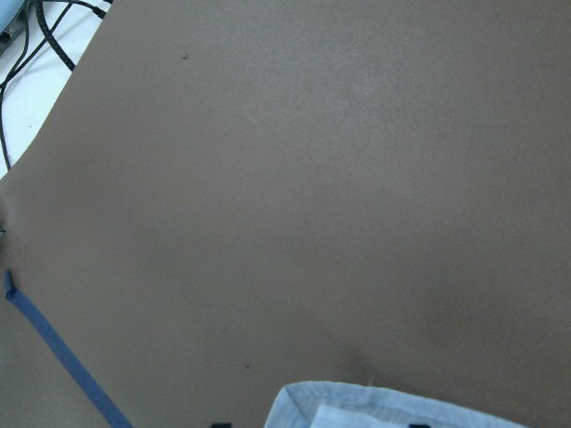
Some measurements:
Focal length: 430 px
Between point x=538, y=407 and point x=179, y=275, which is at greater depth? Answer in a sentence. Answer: Looking at point x=538, y=407 and point x=179, y=275, the one further back is point x=179, y=275.
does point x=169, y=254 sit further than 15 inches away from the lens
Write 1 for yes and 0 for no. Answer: 0
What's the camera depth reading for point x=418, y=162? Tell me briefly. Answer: Point x=418, y=162 has a depth from the camera of 7.7 inches.
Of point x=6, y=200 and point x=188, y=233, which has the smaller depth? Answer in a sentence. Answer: In the depth comparison of point x=6, y=200 and point x=188, y=233, the closer one is point x=188, y=233.
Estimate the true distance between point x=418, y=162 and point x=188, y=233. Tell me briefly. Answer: The distance separating point x=418, y=162 and point x=188, y=233 is roughly 5.0 inches.
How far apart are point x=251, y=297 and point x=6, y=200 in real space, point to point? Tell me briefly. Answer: The 3D distance between point x=251, y=297 and point x=6, y=200 comes to 7.7 inches.
